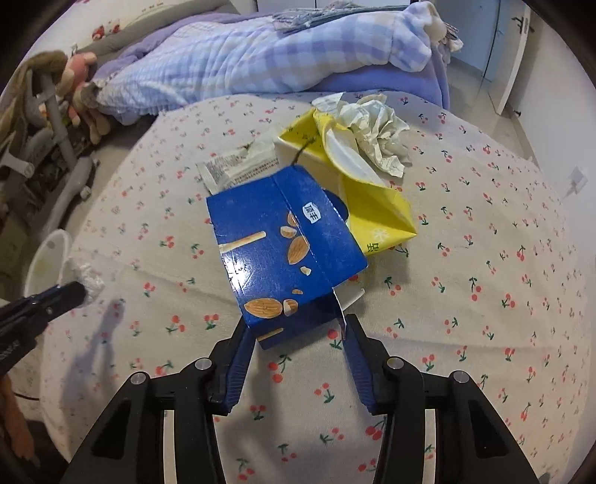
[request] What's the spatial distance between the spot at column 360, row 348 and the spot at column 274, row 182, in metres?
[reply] Approx. 0.108 m
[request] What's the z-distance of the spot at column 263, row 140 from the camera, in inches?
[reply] Approx. 7.7 in
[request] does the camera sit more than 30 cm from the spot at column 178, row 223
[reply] No
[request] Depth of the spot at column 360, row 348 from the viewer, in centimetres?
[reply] Approx. 9.1 cm
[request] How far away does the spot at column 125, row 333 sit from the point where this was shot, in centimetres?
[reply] Approx. 14.4 cm
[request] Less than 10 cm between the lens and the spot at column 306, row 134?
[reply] No
